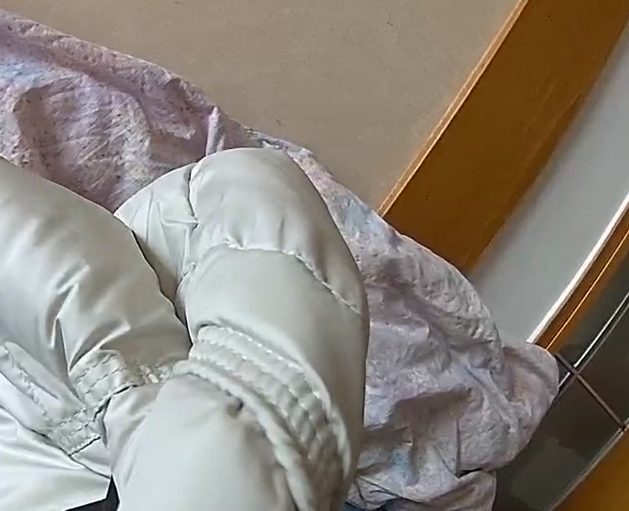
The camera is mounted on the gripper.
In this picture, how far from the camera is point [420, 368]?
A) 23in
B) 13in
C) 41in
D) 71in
A
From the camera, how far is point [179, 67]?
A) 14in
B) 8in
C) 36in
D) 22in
D
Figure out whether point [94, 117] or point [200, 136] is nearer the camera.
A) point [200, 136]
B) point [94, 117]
B
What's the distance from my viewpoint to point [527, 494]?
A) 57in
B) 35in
A
